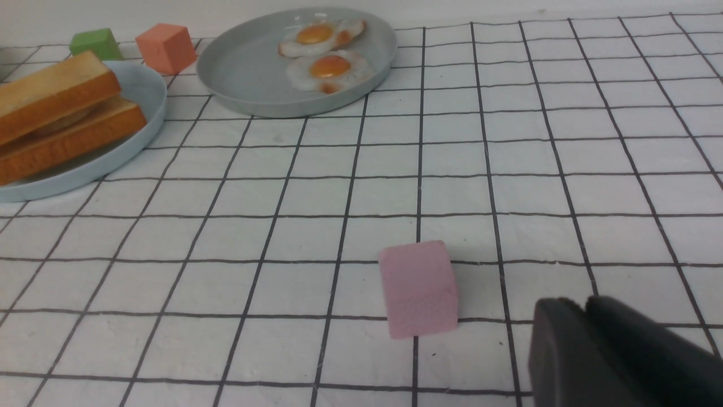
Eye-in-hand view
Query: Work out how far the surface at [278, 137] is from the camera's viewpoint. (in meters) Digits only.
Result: 0.417
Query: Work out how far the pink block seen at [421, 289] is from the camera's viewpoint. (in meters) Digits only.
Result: 0.247
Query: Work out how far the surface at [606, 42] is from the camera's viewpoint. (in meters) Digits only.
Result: 0.479
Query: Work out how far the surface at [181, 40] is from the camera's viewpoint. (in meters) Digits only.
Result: 0.504
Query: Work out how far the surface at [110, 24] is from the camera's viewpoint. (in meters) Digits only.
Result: 0.578
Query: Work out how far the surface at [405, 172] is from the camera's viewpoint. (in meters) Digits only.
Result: 0.369
